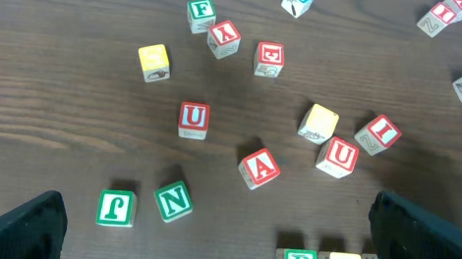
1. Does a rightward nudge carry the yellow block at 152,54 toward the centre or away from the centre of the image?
Toward the centre
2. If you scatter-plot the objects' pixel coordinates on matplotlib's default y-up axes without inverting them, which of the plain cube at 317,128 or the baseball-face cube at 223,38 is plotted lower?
The baseball-face cube
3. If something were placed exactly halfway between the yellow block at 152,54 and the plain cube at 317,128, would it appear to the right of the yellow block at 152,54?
Yes
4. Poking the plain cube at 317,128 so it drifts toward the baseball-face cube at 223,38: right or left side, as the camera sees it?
Right
